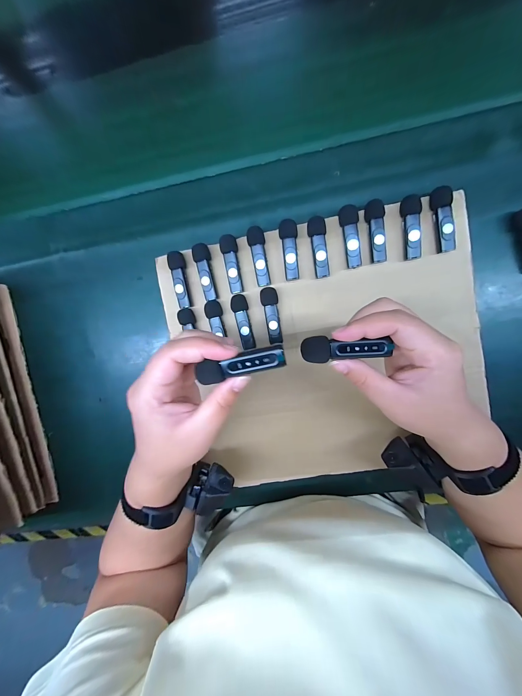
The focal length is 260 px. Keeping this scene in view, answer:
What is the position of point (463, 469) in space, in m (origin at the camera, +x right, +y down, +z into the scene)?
(0.174, 0.105, 0.221)

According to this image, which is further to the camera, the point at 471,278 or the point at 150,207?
the point at 150,207

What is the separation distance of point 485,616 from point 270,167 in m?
0.43

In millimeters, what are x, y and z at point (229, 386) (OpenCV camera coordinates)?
(-22, 27, 180)

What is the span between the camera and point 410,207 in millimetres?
268

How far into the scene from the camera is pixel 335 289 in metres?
0.29

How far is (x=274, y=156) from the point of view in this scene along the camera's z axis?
302mm

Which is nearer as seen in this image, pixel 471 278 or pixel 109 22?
pixel 471 278

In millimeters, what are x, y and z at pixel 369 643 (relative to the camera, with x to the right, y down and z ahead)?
(68, 185, 161)

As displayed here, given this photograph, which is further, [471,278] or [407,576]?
[471,278]

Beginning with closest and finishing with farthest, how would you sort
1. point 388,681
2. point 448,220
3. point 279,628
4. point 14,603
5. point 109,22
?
point 388,681, point 279,628, point 448,220, point 109,22, point 14,603

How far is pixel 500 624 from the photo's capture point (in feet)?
0.51

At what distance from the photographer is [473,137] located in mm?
272

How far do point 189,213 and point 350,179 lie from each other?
0.19 meters

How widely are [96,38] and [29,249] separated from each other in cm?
41.4

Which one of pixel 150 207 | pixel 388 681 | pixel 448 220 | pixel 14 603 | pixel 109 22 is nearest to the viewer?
pixel 388 681

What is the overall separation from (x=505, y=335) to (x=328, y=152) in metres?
0.28

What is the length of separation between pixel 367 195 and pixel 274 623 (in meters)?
0.38

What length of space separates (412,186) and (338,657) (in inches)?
15.59

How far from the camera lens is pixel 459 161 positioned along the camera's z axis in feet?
0.89

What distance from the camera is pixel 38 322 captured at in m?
0.34

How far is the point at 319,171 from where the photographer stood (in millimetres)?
290

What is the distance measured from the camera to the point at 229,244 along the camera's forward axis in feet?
0.95
